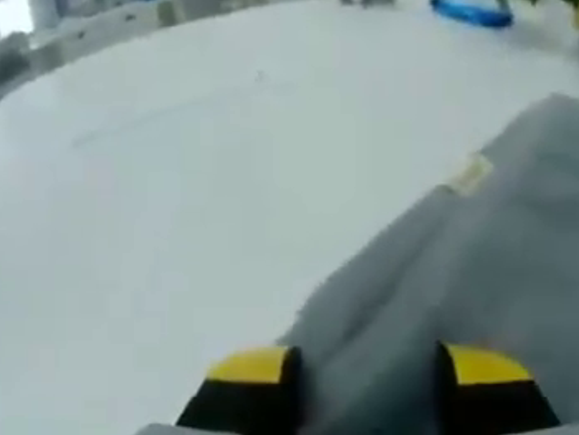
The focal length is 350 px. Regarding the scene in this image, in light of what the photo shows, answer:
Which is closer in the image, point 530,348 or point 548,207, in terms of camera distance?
point 530,348

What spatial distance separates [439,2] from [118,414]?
0.793 meters

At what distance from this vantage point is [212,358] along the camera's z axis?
156 mm

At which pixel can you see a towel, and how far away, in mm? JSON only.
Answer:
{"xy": [561, 278], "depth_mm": 126}

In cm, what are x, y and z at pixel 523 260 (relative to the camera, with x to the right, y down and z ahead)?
(11.0, 2.2, 13.9)

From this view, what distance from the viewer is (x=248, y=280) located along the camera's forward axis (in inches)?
7.55

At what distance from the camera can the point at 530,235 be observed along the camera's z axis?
0.149 meters

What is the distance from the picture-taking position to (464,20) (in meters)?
0.518

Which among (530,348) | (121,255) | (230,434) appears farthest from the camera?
(121,255)

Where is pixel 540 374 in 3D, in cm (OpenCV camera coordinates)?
(9.5, 6.5, 10.2)

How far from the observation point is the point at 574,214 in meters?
0.152

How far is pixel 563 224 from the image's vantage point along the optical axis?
0.488 ft

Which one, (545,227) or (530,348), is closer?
(530,348)

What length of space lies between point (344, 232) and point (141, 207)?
0.162 meters

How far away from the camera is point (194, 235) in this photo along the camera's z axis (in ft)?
0.743

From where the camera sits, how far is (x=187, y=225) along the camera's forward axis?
0.235 m

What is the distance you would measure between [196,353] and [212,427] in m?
0.095

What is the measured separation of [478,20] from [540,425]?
656mm
